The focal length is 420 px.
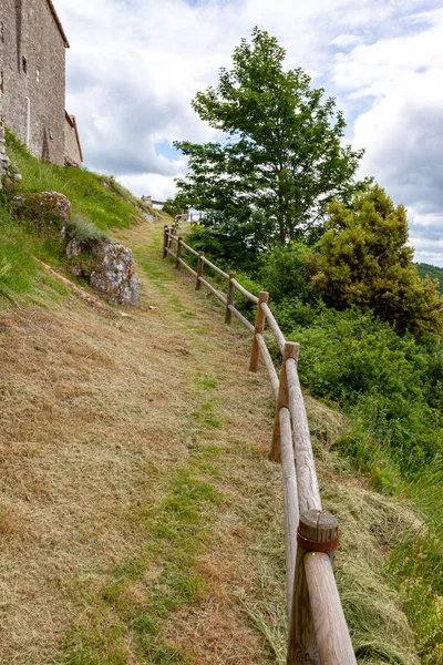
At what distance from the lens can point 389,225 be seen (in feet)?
28.2

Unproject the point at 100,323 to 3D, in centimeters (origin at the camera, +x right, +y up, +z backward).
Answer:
(-173, 13, -606)

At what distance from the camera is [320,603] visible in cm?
127

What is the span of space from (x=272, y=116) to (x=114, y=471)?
11660 mm

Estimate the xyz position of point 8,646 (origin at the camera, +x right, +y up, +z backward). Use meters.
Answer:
(-0.98, -1.45, -1.96)

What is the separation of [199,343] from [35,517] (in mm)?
4457

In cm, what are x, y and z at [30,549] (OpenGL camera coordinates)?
(-110, -125, -245)

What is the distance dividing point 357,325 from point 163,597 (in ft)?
19.1

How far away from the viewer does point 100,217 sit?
51.4ft

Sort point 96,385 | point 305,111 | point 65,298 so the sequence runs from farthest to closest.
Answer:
1. point 305,111
2. point 65,298
3. point 96,385

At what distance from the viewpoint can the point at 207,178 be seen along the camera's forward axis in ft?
41.5

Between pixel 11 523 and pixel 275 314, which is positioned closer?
pixel 11 523

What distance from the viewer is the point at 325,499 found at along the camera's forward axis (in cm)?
329

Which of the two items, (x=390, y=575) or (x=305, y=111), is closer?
(x=390, y=575)

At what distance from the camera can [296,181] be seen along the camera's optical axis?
465 inches

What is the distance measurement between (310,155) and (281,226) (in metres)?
2.06

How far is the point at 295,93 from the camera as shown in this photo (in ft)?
40.2

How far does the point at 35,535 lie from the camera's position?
2537mm

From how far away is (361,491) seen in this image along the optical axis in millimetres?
3465

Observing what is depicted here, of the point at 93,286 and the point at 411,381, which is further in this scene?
the point at 93,286

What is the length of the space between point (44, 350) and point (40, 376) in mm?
467

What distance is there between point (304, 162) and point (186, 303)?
5.85m

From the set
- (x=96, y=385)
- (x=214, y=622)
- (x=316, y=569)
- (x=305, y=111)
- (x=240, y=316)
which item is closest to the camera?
(x=316, y=569)
